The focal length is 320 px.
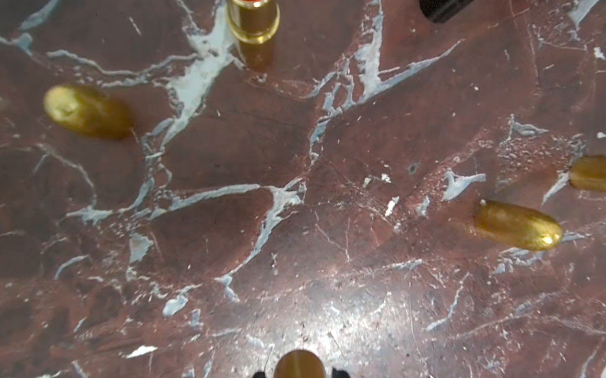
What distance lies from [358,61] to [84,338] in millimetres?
184

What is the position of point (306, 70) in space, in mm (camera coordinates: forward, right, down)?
(157, 2, -53)

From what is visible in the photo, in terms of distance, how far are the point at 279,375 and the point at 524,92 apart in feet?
0.579

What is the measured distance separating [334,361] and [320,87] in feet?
0.439

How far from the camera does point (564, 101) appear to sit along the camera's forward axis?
0.175 m

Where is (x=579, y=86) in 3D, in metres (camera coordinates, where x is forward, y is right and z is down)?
(0.176, 0.148, -0.051)

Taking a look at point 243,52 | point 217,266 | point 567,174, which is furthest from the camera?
point 567,174

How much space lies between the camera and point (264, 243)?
16.1cm

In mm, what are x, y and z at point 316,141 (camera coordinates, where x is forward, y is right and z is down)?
(160, 7, -22)

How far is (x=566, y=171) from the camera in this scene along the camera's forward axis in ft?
0.586

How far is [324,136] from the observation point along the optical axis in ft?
0.527

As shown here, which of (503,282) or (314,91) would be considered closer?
(314,91)

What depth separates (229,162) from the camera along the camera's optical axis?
156 millimetres

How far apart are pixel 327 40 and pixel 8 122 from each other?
0.149 metres

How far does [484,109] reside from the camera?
0.558ft

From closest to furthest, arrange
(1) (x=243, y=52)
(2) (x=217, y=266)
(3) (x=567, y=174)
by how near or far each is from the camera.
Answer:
(1) (x=243, y=52) < (2) (x=217, y=266) < (3) (x=567, y=174)

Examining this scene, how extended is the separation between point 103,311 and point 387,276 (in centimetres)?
14.4

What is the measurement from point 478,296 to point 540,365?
0.192ft

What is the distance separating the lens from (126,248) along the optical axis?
0.502 ft

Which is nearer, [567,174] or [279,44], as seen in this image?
[279,44]

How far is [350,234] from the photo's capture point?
0.166 metres

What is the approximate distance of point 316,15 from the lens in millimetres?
156

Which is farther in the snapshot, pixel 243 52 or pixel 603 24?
pixel 603 24
